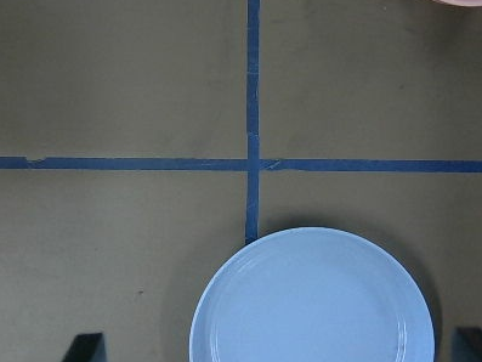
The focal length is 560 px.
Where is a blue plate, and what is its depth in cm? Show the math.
Location: (312, 331)
Edges: (191, 329), (434, 329)
Size in pixels = 434 − 191 = 243 px
Physical size ≈ 19.9 cm
Depth = focal length × physical size / size in pixels = 560 × 19.9 / 243 = 45.9 cm
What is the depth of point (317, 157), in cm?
47.7
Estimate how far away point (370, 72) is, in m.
0.474
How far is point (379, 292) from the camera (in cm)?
47.5
